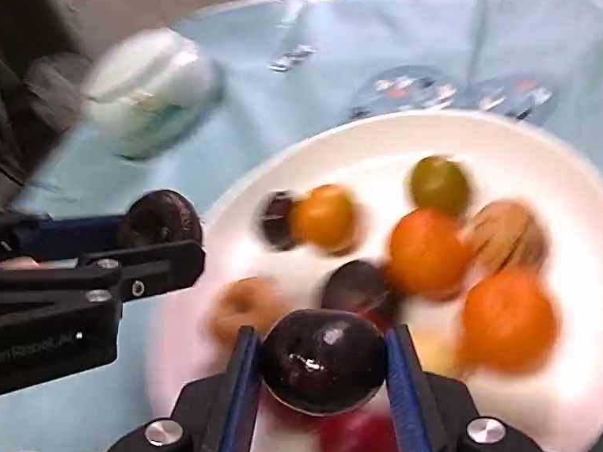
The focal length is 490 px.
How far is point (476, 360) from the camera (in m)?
0.194
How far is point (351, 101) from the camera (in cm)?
39.0
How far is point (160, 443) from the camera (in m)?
0.074
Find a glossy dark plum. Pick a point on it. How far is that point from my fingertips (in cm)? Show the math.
Where the fingertips would meet: pixel (331, 351), depth ≈ 12.9 cm
Glossy dark plum: pixel (326, 370), depth ≈ 11.0 cm
Forward = object depth - fingertip depth = 11.0 - 12.9 = -1.9 cm
Right of the fingertips ≈ -0.1 cm
Down from the fingertips ≈ -0.1 cm
Distance = √(forward² + right² + down²) = √((-1.9)² + (-0.1)² + (-0.1)²) = 1.9 cm
